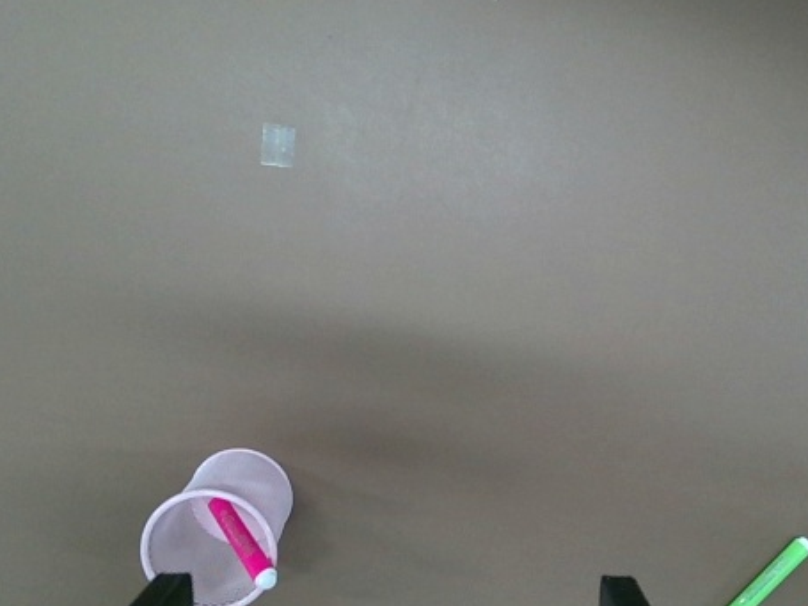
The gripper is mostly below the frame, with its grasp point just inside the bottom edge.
Given the gripper's current pointing direction, how far ahead of the fingertips is the pink marker in mm? Answer in JSON.
Answer:
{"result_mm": 287}
If I wanted my jaws lined up with the pink marker, how far would I slide sideways in mm? Answer in JSON. Positive means right.
Answer:
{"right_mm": -117}
